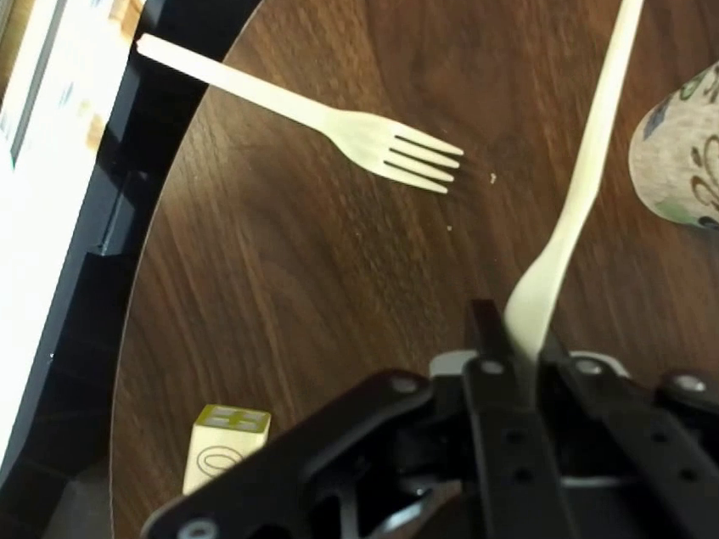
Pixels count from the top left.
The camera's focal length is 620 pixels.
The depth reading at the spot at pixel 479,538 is 8.4 centimeters.
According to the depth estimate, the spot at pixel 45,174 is 50.3 centimeters from the camera.
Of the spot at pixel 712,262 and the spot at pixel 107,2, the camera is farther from the spot at pixel 107,2.
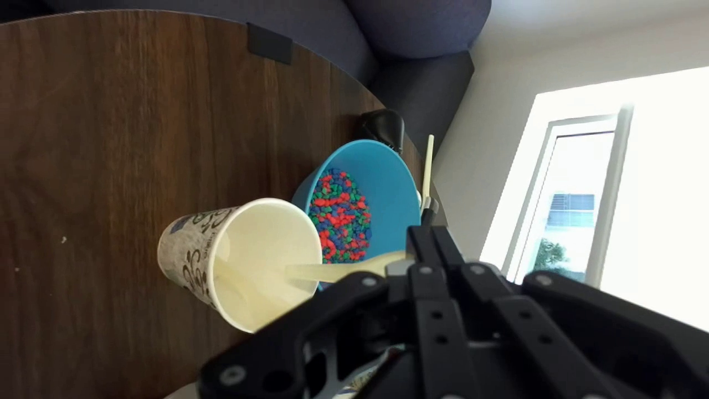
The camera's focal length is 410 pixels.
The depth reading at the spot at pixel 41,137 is 26.5 centimeters.
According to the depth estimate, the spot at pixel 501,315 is 9.8 centimeters from the camera.
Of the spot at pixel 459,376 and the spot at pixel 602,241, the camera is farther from the spot at pixel 602,241.
